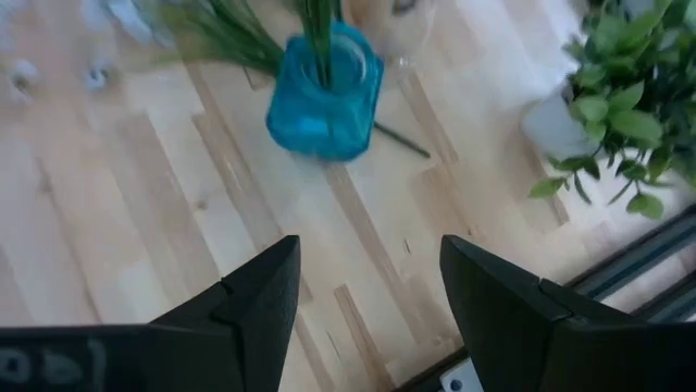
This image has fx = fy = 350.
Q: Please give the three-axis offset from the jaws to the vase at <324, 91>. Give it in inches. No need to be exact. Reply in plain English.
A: I can touch the vase at <324, 91> with my fingertips by moving 1 inch to the left, 2 inches up and 5 inches forward.
